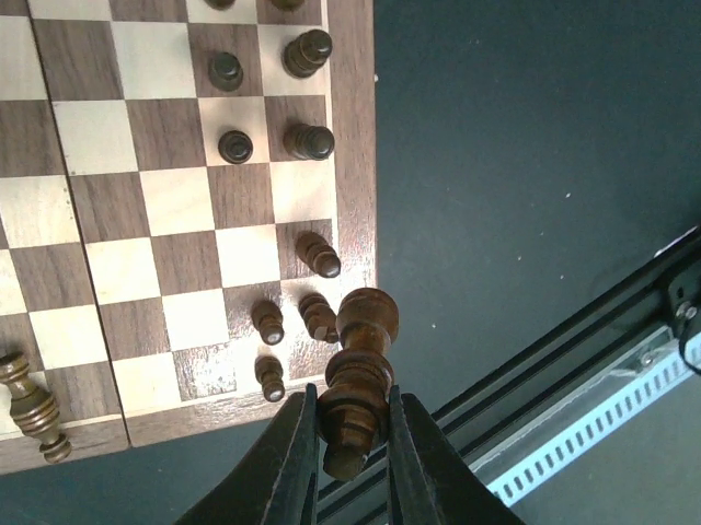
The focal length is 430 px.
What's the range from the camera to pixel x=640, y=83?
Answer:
11.4in
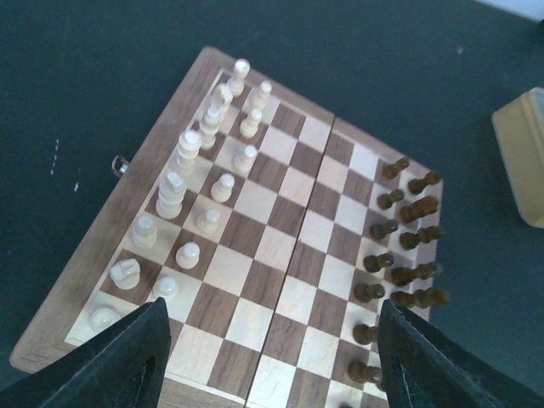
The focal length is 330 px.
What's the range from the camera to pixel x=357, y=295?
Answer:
10.9in
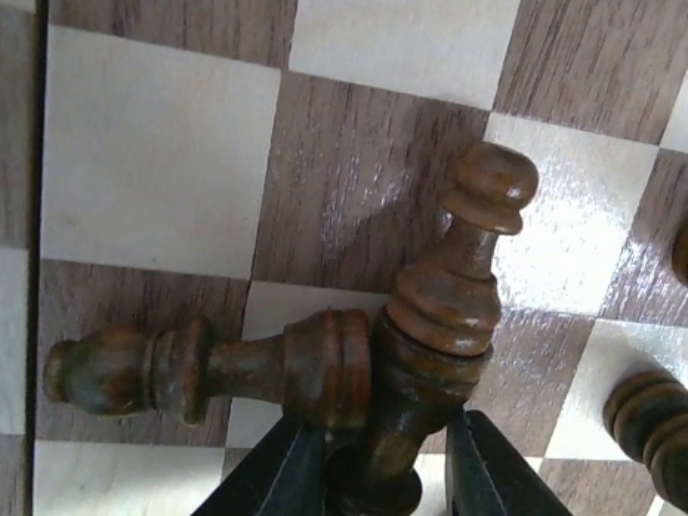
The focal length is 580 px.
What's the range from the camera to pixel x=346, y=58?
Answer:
3.0in
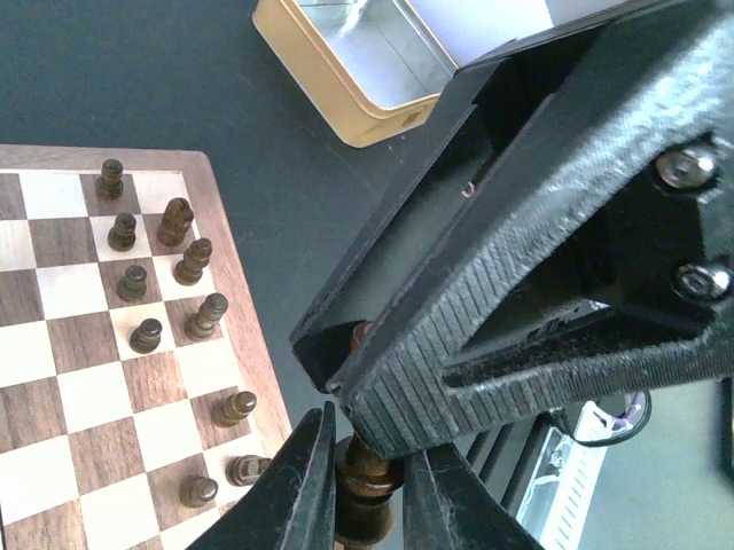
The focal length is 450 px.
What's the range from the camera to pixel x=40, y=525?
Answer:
8.0in
